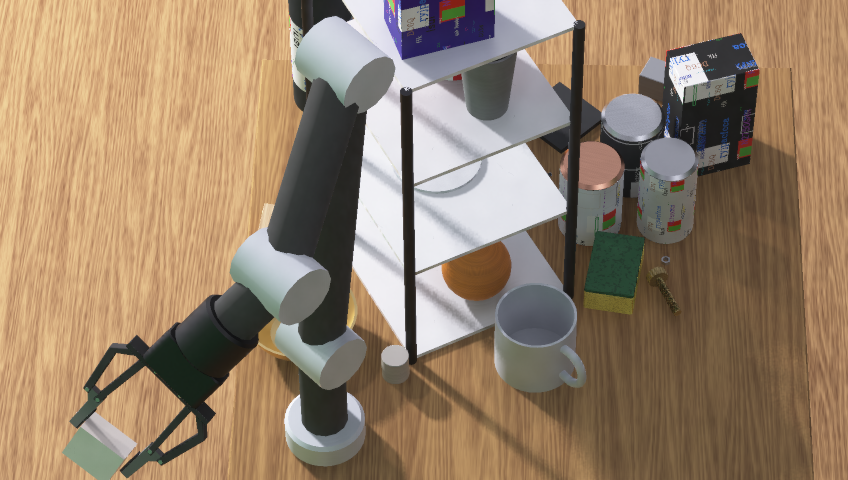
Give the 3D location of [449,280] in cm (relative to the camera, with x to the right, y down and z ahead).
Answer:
(2.9, 4.6, 373.8)

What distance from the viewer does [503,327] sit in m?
3.716

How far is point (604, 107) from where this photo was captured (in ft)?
12.538

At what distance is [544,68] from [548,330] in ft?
1.331

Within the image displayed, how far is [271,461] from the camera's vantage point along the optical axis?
3639 mm

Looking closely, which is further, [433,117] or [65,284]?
[65,284]

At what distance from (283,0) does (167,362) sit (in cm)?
187.6

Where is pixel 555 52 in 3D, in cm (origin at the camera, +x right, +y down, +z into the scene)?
(20.0, -28.5, 500.0)

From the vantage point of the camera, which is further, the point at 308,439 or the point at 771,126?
the point at 771,126

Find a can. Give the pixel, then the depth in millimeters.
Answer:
(667,190), 3749 millimeters

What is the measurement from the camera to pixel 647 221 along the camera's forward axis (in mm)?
3806

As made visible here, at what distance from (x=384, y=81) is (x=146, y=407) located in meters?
1.449

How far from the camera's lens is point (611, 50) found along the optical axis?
5.002 m

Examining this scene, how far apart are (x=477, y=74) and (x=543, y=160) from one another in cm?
44.9

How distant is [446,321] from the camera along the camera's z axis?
12.315ft

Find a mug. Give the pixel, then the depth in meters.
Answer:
(537, 339), 3.738 meters

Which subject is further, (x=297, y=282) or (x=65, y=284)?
(x=65, y=284)

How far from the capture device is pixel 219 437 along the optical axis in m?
4.551

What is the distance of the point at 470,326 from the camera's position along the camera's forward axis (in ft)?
12.299
